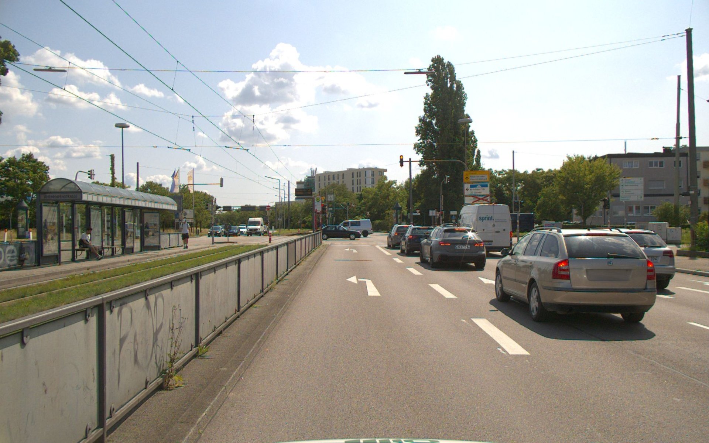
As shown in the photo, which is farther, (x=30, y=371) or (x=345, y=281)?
(x=345, y=281)

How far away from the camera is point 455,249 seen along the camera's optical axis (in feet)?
68.2

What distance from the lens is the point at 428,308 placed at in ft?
35.6

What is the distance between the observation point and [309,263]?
20.7 m

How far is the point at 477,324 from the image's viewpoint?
920 cm

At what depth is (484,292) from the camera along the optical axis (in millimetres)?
13453

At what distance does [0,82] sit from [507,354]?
33183 mm

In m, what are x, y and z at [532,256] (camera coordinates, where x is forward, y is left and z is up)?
(9.36, -2.70, -0.58)

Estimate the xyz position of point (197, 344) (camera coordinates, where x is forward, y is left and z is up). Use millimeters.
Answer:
(6376, 1741, -1293)

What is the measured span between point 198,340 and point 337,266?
14.8 metres

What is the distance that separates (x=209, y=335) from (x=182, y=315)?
4.09ft

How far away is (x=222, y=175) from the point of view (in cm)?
7991

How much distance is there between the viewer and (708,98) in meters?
26.9

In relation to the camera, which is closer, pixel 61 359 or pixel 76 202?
pixel 61 359

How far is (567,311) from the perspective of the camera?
9163 millimetres

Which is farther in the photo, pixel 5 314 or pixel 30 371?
pixel 5 314

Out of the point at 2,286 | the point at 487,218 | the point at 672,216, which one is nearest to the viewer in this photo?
the point at 2,286

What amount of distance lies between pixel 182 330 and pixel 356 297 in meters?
7.06

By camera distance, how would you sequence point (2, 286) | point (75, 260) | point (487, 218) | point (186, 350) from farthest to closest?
point (487, 218) > point (75, 260) > point (2, 286) > point (186, 350)

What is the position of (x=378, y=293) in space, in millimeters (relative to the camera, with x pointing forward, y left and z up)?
(13133, -398, -1586)

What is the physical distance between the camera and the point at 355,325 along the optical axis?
9108 millimetres

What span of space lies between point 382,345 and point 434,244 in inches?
554

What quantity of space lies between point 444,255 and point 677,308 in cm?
1027
